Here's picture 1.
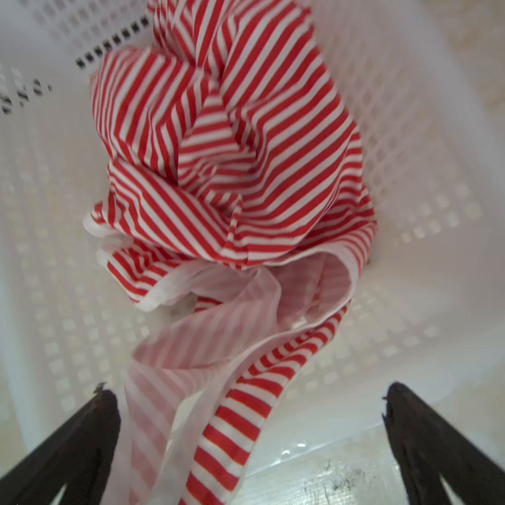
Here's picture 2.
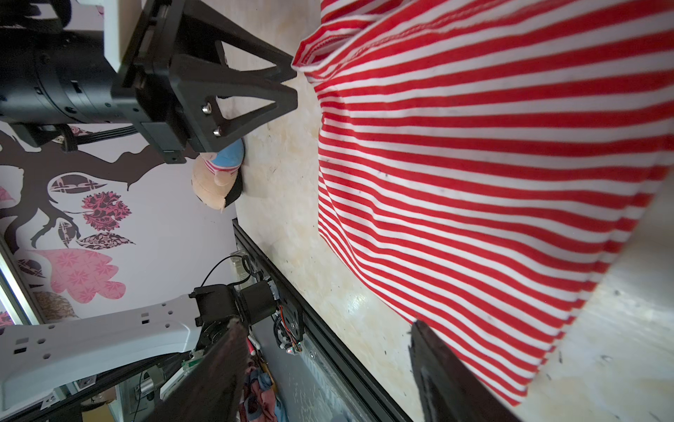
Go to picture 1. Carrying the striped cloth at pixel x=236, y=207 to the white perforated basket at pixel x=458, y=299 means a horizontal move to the right in the frame.
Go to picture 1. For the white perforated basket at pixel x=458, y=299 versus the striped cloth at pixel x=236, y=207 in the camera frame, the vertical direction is down.
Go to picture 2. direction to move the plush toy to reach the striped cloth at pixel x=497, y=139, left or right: right
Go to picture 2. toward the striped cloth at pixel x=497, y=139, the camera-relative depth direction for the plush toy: closer
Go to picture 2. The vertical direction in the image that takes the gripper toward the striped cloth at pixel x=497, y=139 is up.
